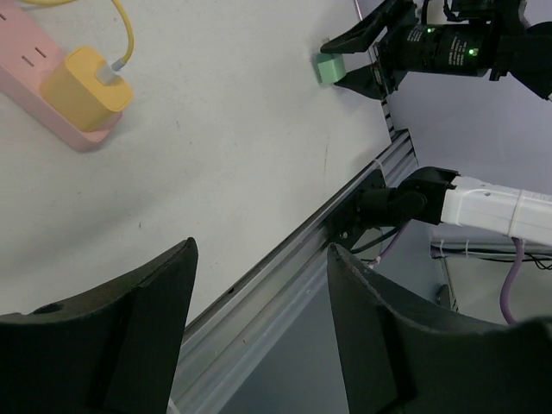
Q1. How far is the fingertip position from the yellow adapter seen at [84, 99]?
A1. Approximately 16.3 cm.

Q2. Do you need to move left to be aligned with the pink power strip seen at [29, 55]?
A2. yes

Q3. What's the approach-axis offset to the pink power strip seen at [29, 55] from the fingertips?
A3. 13.9 cm ahead.

